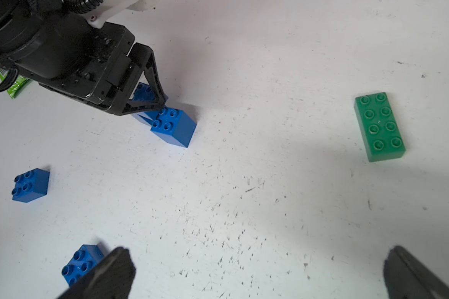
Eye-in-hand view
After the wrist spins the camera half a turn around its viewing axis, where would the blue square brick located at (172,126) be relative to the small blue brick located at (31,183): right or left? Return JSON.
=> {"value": "left"}
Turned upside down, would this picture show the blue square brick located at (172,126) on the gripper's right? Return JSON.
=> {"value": "yes"}
